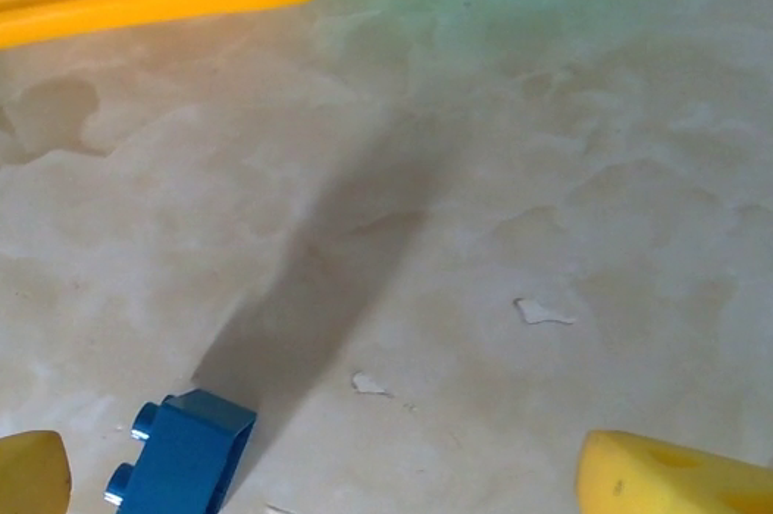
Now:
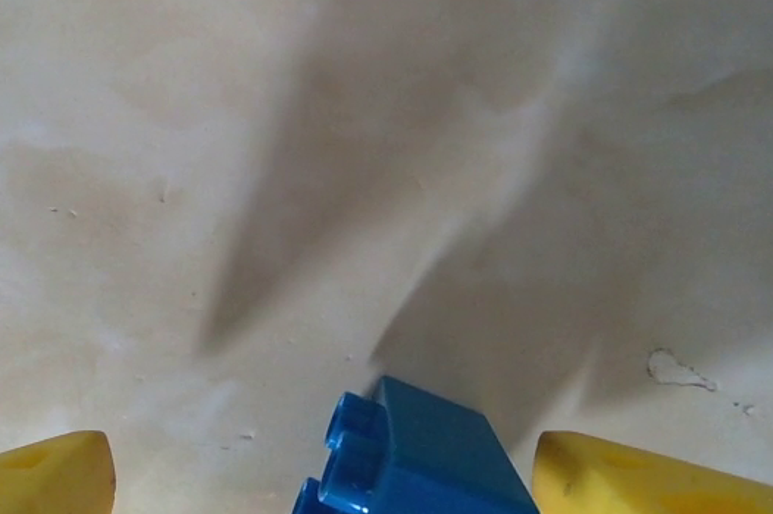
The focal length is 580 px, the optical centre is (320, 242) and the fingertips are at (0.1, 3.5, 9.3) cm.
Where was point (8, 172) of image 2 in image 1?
out of view
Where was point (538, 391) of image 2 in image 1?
[290, 398]
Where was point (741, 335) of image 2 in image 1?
[405, 363]
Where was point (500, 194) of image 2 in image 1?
[264, 281]
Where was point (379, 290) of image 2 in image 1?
[197, 337]
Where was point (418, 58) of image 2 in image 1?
[218, 208]
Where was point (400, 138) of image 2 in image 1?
[208, 251]
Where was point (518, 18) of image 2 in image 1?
[270, 187]
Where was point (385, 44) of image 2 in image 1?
[201, 201]
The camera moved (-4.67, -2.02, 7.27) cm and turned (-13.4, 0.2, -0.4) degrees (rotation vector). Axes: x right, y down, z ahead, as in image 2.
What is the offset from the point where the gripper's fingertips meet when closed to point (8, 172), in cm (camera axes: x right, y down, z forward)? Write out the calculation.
In image 1: out of view, so can't triangulate
Depth by eye ≈ 9.9 cm
Right of the camera = (x - centre x) · depth / focal length = (8 - 320) · 9.9 / 580 = -5.3 cm
Down from the camera = (y - centre y) · depth / focal length = (172 - 242) · 9.9 / 580 = -1.2 cm
From the fingertips = (right, down, depth) - fingertips = (-5.3, -1.2, 9.9) - (0.1, 3.5, 9.3) = (-5.4, -4.7, 0.6) cm
Between the fingers? no
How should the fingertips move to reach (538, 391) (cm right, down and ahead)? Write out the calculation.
In image 1: (290, 398)
Lens distortion: small
Without the rotation = (290, 398) rotated by (13.4, -0.2, 0.4) degrees = (288, 259)
Disparity in x = 288 - 538 = -250 px
Pixels from centre = 288 - 320 = -32 px
Depth = (focal length · move right - pixels from centre · move ahead) / disparity = (580 · (-4.67) - (-32) · 7.27) / (-250) = (-2708.6 - (-232.64)) / (-250) = -2475.96 / (-250) = 9.9 cm
Right of the camera = (x - centre x) · depth / focal length = (538 - 320) · 9.9 / 580 = 3.7 cm
Down from the camera = (y - centre y) · depth / focal length = (391 - 242) · 9.9 / 580 = 2.5 cm
From the fingertips = (right, down, depth) - fingertips = (3.7, 2.5, 9.9) - (0.1, 3.5, 9.3) = (3.6, -1.0, 0.6) cm
Between the fingers? maybe
